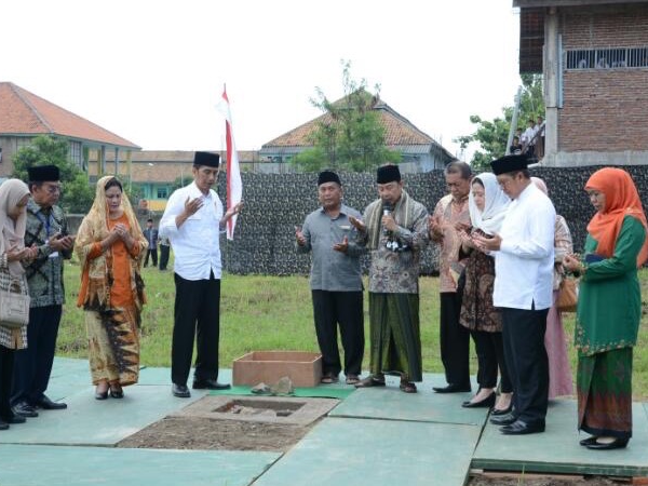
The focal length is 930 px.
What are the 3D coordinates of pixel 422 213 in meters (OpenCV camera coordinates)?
(0.75, -0.22, 7.02)

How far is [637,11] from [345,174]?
23.7 feet

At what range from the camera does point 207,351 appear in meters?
7.22

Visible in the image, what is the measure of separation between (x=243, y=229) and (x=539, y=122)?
979 centimetres

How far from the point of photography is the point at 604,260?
16.6 feet

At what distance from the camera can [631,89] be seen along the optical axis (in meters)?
18.3

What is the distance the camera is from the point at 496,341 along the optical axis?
6289 mm

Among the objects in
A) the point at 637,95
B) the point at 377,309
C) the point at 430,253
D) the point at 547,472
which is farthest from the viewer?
the point at 637,95

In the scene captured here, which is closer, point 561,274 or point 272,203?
point 561,274

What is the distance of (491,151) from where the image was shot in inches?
1435

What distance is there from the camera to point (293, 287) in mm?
14402

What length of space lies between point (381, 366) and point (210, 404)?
1.35m

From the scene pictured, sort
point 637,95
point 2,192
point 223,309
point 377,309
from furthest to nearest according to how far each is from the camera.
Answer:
point 637,95 → point 223,309 → point 377,309 → point 2,192

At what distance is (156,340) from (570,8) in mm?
12015

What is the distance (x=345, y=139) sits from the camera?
2945 cm

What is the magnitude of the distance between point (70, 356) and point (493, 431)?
4975mm

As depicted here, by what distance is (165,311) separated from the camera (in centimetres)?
1252

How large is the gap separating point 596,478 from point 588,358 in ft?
2.29

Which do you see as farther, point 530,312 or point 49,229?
point 49,229

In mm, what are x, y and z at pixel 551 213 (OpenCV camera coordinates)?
(1350, -176, 5502)

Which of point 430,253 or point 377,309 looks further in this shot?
point 430,253

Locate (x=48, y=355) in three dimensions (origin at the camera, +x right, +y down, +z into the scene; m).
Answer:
(-1.95, 0.80, 6.56)

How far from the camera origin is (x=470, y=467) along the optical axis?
496 cm
